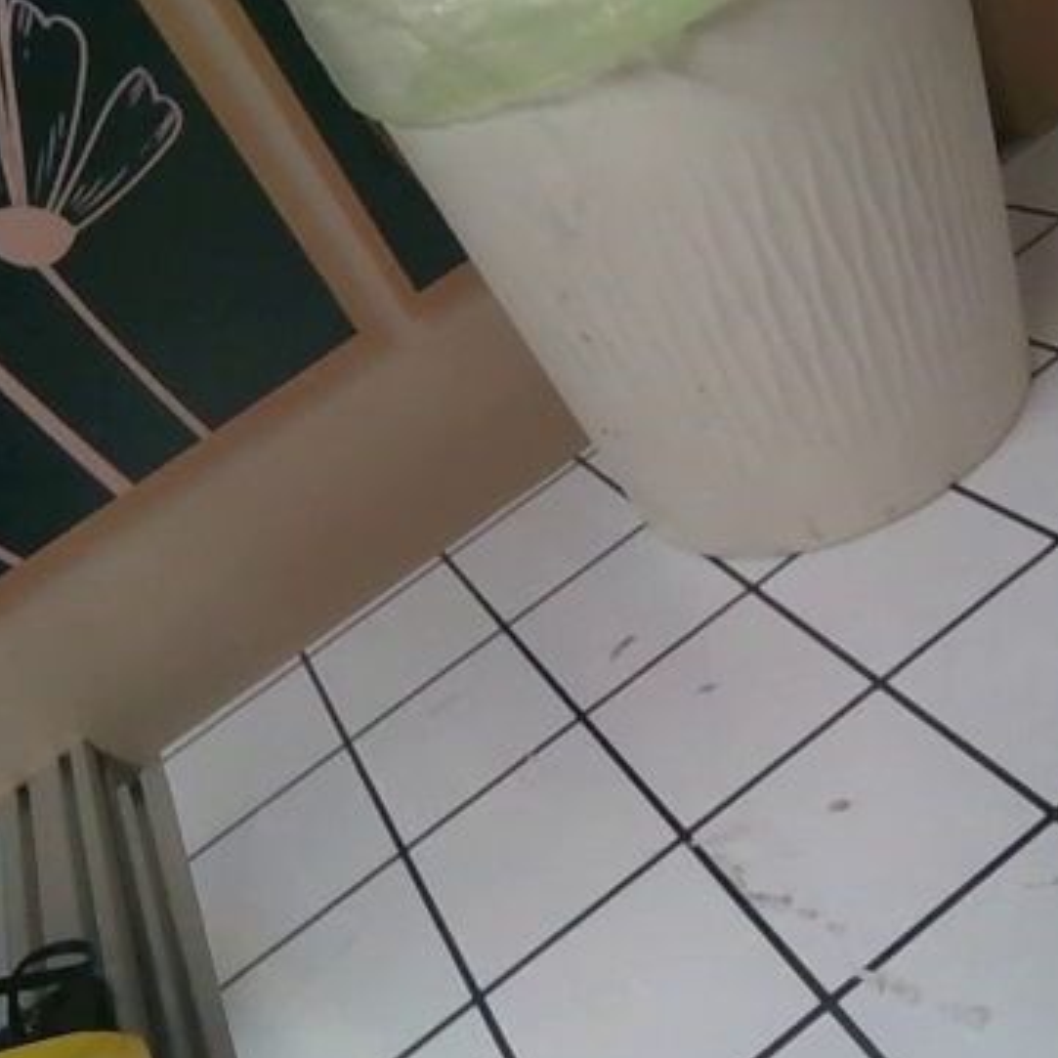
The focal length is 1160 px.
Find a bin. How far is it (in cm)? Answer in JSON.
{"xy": [742, 241], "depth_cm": 43.2}
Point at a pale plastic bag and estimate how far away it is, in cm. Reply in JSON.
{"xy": [429, 36], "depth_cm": 38.7}
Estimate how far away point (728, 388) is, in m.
0.482
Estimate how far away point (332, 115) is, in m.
0.635
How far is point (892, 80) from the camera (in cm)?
41.9
